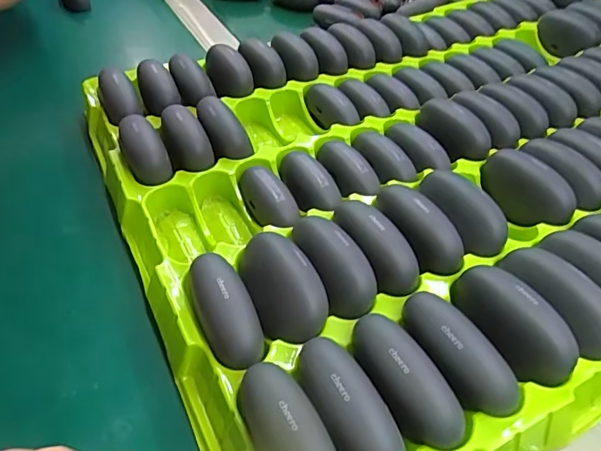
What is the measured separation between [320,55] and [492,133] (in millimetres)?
159

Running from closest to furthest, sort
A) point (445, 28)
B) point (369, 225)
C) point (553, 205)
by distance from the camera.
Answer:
point (369, 225) → point (553, 205) → point (445, 28)

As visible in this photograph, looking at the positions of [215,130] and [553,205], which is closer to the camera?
[553,205]

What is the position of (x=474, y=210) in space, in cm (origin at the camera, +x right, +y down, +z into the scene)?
(10.4, -0.9, 29.1)

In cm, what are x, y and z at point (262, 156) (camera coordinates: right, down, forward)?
(-2.7, -4.9, 34.8)

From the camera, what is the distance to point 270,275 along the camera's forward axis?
0.27 m

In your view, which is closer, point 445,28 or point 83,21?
point 445,28

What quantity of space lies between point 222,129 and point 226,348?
16.9cm

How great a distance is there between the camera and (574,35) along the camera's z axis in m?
0.47

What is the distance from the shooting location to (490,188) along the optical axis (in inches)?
13.26

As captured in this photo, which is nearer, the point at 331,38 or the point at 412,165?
the point at 412,165

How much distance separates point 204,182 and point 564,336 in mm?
234

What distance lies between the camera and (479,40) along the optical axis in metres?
0.49

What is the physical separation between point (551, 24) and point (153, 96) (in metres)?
0.40

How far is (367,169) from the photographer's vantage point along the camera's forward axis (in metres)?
0.33

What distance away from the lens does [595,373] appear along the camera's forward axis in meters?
0.23

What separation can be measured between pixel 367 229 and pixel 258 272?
0.213ft

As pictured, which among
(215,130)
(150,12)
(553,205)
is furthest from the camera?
(150,12)

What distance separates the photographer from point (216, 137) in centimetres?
34.5

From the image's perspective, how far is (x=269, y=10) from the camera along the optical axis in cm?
61.8

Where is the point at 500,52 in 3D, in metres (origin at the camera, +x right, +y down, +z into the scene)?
(0.192, -0.166, 0.470)

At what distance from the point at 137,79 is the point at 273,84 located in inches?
4.60

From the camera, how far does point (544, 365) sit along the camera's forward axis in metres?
0.23
